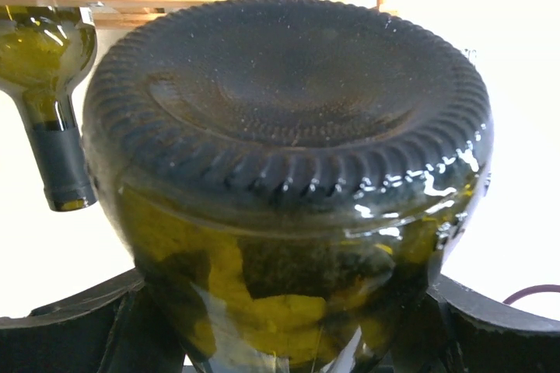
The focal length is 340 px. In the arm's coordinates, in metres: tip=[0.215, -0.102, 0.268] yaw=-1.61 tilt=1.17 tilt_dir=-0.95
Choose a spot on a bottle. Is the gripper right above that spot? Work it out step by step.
Bottle: pixel (35, 42)
Going straight down, the gripper lands at: (77, 194)
Error right in the image ≈ -0.016 m
Error up in the image ≈ 0.092 m
Image right, in the arm's axes = (cos(yaw), sin(yaw)) = (cos(-1.61), sin(-1.61)) = (-0.039, -0.999)
Image up, in the arm's axes = (-sin(yaw), cos(yaw)) = (0.999, -0.039)
Move = error right × image right + error up × image up = -0.016 × (-0.039, -0.999) + 0.092 × (0.999, -0.039) = (0.093, 0.012) m
Goal = tip + move = (0.215, -0.102) + (0.093, 0.012) = (0.308, -0.090) m
Length of the move = √(0.093² + 0.012²) = 0.094 m
Lined up (within 0.02 m)? 0.094 ≥ 0.02, so no
